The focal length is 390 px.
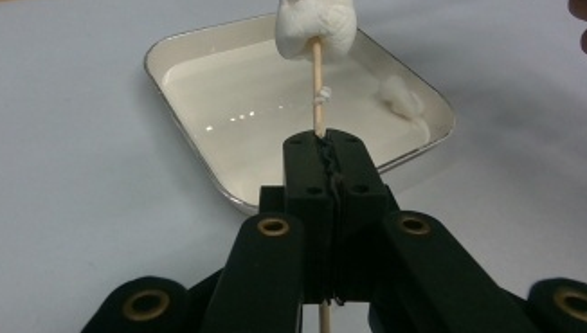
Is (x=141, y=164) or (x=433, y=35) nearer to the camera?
(x=141, y=164)

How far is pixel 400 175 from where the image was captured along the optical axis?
0.221 metres

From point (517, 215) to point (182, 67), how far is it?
0.220 meters

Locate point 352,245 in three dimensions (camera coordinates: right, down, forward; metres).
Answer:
(0.012, 0.016, 0.082)

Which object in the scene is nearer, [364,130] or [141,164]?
[141,164]

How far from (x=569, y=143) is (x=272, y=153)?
19.4cm

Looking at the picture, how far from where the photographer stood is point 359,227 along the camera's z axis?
0.081 m

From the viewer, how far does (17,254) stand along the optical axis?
0.549ft

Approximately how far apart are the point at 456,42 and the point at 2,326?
0.341m

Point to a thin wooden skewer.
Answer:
(317, 89)

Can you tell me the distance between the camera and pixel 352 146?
100 millimetres

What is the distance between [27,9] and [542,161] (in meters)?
0.376

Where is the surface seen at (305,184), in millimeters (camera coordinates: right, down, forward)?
(2, 4, 84)

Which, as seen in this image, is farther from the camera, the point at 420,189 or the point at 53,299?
the point at 420,189

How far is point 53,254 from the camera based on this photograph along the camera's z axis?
0.169 m

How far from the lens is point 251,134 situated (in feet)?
0.741

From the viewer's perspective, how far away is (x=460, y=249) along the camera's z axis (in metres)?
0.068

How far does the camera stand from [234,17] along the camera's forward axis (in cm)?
30.9
